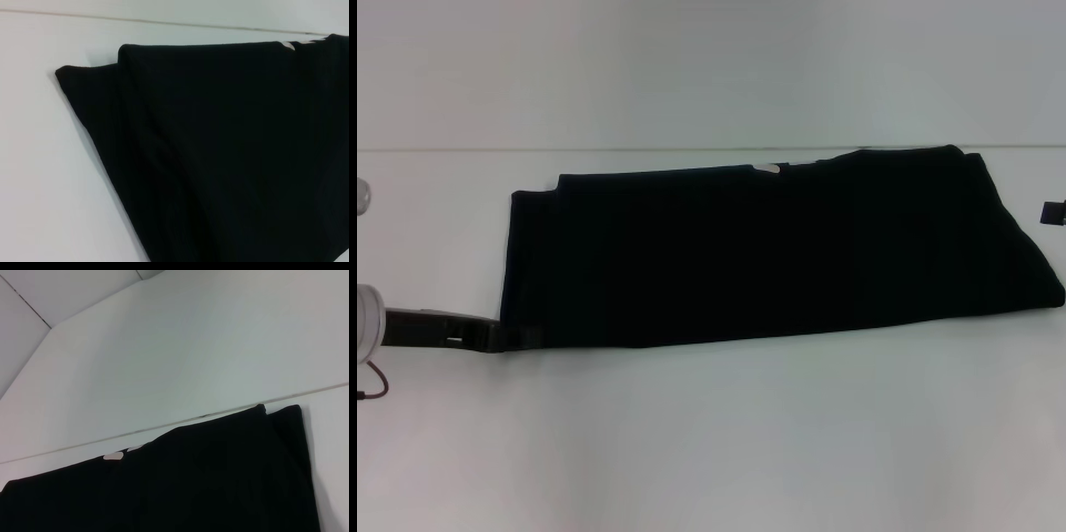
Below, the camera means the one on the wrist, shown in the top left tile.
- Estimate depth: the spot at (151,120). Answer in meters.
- Approximately 0.261 meters.
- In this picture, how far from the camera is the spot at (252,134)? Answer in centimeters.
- The depth is 30.7 centimeters.
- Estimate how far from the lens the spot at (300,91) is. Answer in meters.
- Looks like 0.383 meters.
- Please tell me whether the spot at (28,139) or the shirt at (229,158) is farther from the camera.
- The shirt at (229,158) sits farther back.
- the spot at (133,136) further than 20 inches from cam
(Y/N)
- N
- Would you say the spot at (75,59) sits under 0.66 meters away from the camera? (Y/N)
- Y
